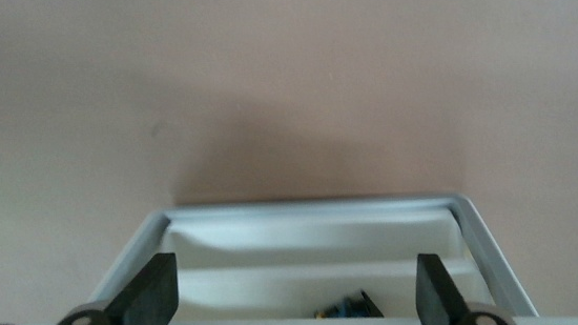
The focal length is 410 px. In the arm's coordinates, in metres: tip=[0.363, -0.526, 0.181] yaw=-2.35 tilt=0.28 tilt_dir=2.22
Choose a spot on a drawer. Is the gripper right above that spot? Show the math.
Drawer: at (488, 245)
Spot straight below the gripper: (319, 117)
Gap right in the image ≈ 0.126 m
Gap up in the image ≈ -0.074 m
Image right, in the arm's axes = (cos(yaw), sin(yaw)) = (cos(-2.35), sin(-2.35)) = (-0.703, -0.711)
Image up, in the arm's axes = (-sin(yaw), cos(yaw)) = (0.711, -0.703)
Move = gap right * image right + gap up * image up = 0.126 * (-0.703, -0.711) + (-0.074) * (0.711, -0.703) = (-0.141, -0.038) m
Goal = tip + move = (0.363, -0.526) + (-0.141, -0.038) = (0.222, -0.564) m
Length of the move = sqrt((-0.141)^2 + (-0.038)^2) = 0.146 m
Lined up (within 0.02 m)? 0.146 >= 0.02, so no
